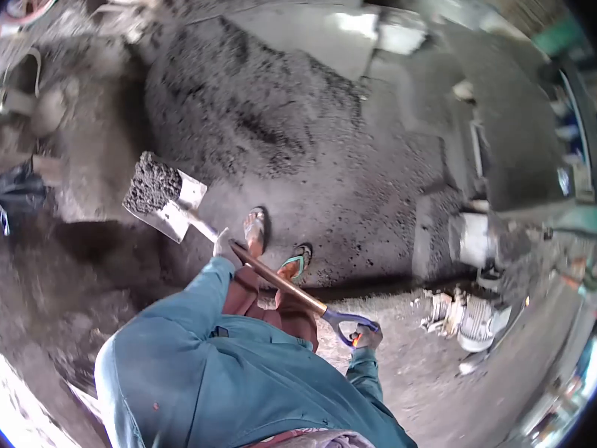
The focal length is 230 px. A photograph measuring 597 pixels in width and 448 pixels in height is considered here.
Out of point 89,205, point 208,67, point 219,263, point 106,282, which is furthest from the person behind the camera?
point 106,282

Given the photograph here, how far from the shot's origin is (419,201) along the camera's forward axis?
1.19m

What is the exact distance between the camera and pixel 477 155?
95.8 centimetres

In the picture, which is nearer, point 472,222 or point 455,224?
point 472,222

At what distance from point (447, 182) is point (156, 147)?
1.65 meters

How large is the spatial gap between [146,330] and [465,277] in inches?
61.81

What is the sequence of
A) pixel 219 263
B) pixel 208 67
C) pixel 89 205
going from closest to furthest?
pixel 219 263, pixel 89 205, pixel 208 67

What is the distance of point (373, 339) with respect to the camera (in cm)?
58.3

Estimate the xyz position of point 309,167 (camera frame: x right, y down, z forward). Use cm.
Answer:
(6.2, -30.5, 120.8)

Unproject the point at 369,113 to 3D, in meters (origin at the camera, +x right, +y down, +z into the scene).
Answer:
(0.406, -0.618, 1.148)

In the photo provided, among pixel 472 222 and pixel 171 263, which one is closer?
pixel 472 222

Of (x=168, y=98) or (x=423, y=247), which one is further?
(x=423, y=247)

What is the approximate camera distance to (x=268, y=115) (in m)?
1.08

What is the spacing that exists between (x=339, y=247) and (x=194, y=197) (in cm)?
81.8

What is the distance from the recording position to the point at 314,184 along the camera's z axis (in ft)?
3.96

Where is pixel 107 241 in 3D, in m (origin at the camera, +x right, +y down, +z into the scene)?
(-1.135, 0.110, 1.021)

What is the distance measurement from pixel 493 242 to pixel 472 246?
0.22 m

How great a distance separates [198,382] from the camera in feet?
0.47

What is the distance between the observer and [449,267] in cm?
114.6

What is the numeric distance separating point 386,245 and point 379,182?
35.5cm

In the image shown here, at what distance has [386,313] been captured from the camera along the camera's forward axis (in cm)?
108.2

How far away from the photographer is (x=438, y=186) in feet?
3.78

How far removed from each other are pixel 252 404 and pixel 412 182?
4.385ft
